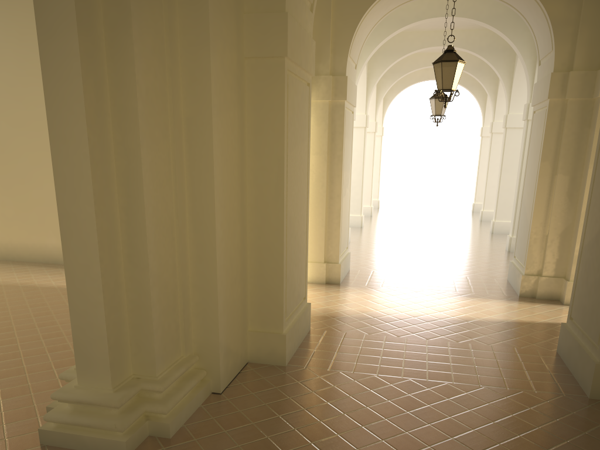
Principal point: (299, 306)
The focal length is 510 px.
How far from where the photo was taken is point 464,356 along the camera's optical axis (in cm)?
689

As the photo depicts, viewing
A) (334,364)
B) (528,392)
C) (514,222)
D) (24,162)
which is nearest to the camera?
(528,392)

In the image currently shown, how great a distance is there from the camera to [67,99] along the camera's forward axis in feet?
13.1

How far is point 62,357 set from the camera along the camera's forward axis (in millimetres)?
6637

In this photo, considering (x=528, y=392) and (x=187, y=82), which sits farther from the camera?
(x=528, y=392)

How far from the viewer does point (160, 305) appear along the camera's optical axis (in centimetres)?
489

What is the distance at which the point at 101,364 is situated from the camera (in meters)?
4.60

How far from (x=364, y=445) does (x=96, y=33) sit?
163 inches

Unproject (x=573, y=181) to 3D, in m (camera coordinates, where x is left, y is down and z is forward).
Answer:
(-4.88, -2.23, 9.15)

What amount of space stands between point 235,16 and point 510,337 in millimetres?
5642

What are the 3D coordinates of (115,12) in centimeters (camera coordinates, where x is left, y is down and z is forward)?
(146, -234, 406)

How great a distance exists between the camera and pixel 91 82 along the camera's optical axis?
158 inches

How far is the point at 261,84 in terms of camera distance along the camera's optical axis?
223 inches

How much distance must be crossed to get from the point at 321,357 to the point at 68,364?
10.5 feet

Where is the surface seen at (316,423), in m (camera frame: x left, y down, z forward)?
(-0.16, 1.16, 5.11)

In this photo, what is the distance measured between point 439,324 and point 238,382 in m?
3.72

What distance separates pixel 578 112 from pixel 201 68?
23.3ft

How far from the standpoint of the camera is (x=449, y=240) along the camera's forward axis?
54.4 ft

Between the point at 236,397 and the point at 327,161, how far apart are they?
237 inches

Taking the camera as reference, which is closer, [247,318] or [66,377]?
[66,377]

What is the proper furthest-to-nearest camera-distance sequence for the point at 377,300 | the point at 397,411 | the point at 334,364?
the point at 377,300, the point at 334,364, the point at 397,411

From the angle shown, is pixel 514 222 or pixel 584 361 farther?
pixel 514 222

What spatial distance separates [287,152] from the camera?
5.94 m
